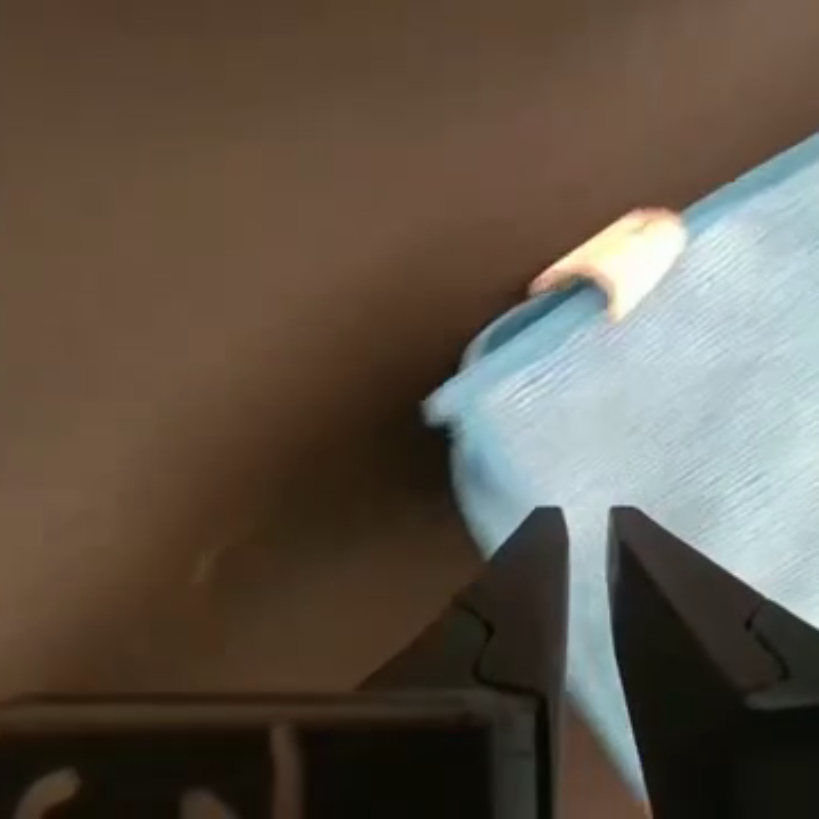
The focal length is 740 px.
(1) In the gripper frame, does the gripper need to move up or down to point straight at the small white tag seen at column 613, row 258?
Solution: up
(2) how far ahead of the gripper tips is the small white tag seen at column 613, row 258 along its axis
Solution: 2.1 in
